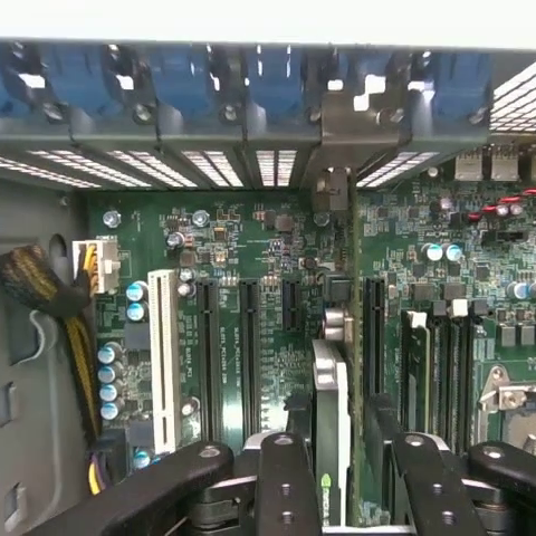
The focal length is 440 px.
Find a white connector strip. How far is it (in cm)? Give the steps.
Position in the image: (162, 279)
Edge pixels: (151, 361), (179, 360)
Size in the image = √((179 − 151)² + (361 − 360)²) = 28 px
Real size ≈ 1.3 cm
Distance from the camera = focal length × real size / size in the image = 440 × 1.3 / 28 = 20.4 cm
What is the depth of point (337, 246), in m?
0.220
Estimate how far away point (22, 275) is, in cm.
14.3
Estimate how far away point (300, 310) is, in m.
0.221
